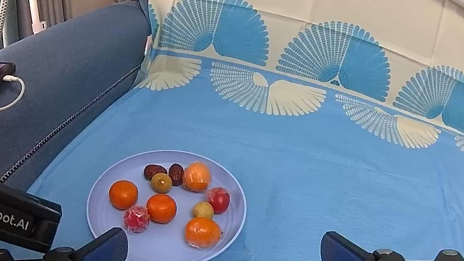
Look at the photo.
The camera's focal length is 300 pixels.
1. Which way would a fan aimed from the tangerine @ (124, 193) at the plastic-wrapped orange @ (197, 176) push the air, right or left as seen by the camera?
right
2. Moving the center of a region of interest from the plastic-wrapped orange @ (197, 176) over to the tangerine @ (124, 193), is the horizontal move to the left or right?
left
